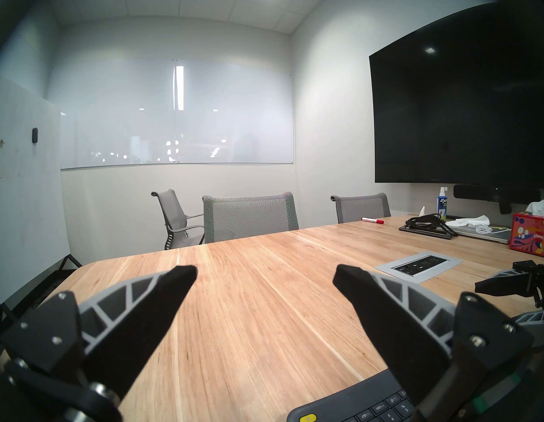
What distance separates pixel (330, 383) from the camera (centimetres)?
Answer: 21.7
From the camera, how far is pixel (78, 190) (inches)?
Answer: 81.2
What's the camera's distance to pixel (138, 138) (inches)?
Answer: 88.4
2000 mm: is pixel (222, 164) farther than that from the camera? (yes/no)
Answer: yes
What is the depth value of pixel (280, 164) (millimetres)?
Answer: 2877
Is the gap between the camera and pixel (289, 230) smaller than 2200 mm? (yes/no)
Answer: yes
